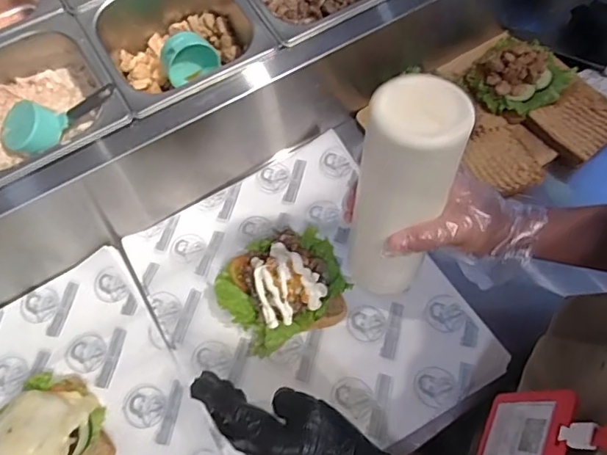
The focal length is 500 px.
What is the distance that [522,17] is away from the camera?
0.764m

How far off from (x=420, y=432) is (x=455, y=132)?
0.332 meters

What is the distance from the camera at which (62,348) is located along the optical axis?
556 mm

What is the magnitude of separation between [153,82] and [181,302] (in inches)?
10.30

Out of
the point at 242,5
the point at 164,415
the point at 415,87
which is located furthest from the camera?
the point at 242,5

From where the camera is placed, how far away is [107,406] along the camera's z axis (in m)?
0.527

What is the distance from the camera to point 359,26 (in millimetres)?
565

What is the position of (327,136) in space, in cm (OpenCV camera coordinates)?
(3.1, -12.1, 66.2)

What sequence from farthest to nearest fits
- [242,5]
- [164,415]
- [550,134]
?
[550,134] → [242,5] → [164,415]

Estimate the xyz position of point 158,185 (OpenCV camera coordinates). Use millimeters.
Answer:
(-184, -53, 635)

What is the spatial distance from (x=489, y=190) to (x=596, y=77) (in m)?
0.427

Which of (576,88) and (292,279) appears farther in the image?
(576,88)

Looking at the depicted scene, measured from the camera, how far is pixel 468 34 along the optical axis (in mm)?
772

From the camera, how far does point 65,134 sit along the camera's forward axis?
540 millimetres

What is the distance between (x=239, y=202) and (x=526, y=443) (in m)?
0.407

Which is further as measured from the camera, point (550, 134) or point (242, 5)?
point (550, 134)

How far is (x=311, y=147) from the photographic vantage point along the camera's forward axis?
65.9 centimetres

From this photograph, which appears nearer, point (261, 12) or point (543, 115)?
point (261, 12)

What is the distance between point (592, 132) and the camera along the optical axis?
2.076ft

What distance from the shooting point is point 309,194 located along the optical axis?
63.6 cm

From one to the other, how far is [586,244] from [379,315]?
22.5 centimetres

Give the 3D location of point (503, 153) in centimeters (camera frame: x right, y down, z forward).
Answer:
(25.0, -9.4, 63.0)

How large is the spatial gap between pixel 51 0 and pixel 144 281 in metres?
0.329
